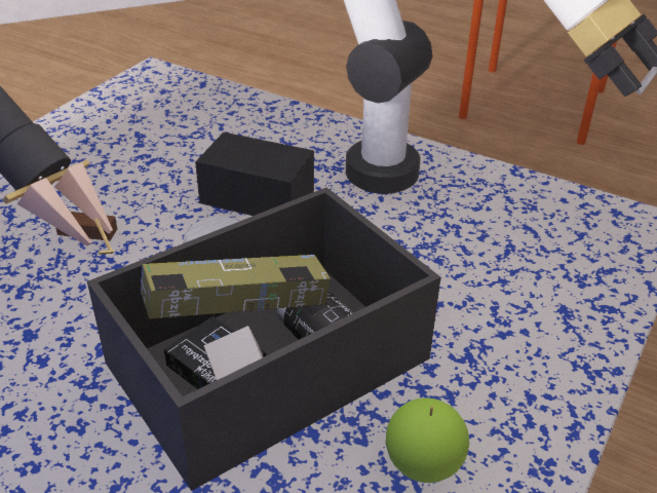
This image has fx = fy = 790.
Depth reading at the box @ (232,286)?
about 79.3 cm

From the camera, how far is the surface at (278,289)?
about 81.7 cm

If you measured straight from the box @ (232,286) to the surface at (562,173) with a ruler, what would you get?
about 175.9 cm

